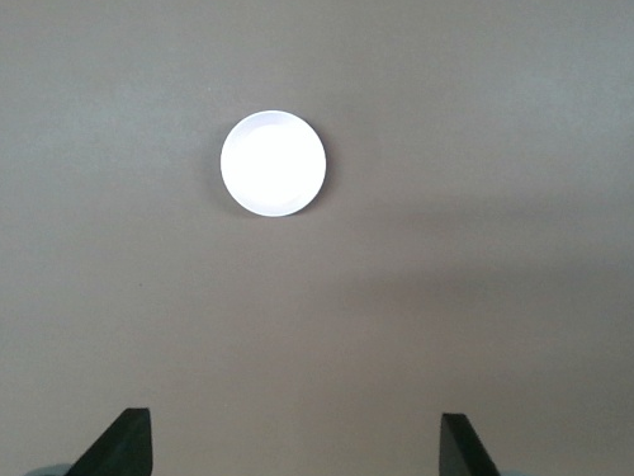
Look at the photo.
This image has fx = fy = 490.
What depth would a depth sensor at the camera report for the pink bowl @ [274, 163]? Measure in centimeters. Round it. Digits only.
60

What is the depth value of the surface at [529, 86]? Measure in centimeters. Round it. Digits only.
59

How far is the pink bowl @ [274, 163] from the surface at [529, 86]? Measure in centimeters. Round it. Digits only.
32

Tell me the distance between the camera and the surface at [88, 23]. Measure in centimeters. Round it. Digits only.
57

